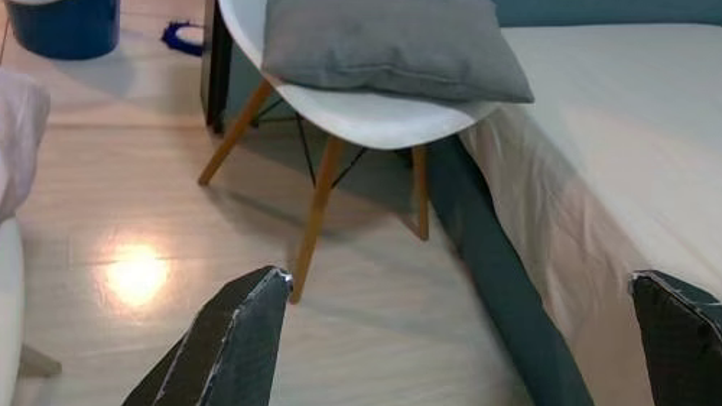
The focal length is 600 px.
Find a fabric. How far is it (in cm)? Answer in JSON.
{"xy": [2, 104], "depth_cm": 58.0}
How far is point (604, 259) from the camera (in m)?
0.86
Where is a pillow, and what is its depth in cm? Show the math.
Pixel: (338, 35)
Endpoints: (265, 29), (511, 51)
Span in pixels = √((511 - 265)² + (51 - 29)²) = 247 px
Physical span ≈ 37.0 cm
Distance from the camera = focal length × physical span / span in pixels = 600 × 37.0 / 247 = 89.9 cm
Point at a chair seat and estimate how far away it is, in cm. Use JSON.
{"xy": [370, 119], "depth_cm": 84.1}
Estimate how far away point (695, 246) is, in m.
0.86
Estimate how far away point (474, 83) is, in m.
0.88
